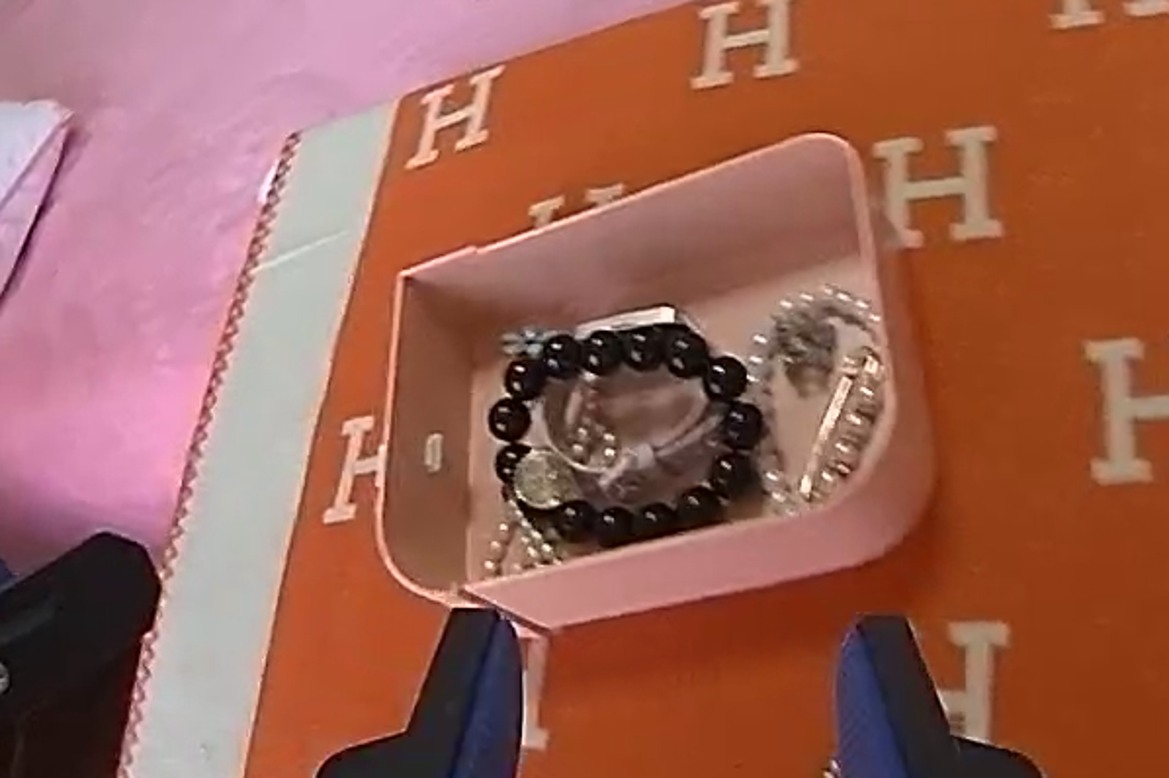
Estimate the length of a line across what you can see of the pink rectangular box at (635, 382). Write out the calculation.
Actual size: about 14.6 cm
Edges: (599, 208), (681, 602)
Size in pixels = sqrt((681 - 599)^2 + (602 - 208)^2) = 402 px
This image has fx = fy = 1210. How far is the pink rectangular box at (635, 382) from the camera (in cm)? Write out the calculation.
Distance = focal length * actual size / size in pixels = 1210 * 14.6 / 402 = 43.9 cm
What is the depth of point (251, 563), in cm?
50.2
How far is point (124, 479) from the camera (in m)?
0.872
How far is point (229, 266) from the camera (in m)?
0.831
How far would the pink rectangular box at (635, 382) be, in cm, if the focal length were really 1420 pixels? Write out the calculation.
Distance = focal length * actual size / size in pixels = 1420 * 14.6 / 402 = 51.6 cm
